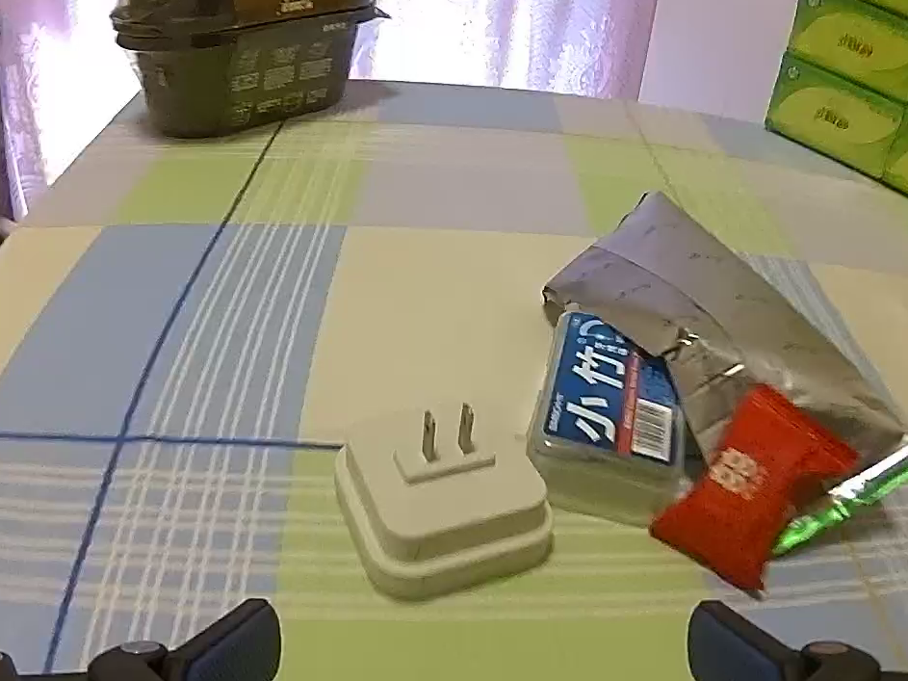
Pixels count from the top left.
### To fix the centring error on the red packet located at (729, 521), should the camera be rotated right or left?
right

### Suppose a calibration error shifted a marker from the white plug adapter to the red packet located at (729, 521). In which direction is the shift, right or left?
right

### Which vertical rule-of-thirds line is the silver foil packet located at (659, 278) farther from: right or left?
left

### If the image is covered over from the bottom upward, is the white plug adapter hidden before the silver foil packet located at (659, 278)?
yes

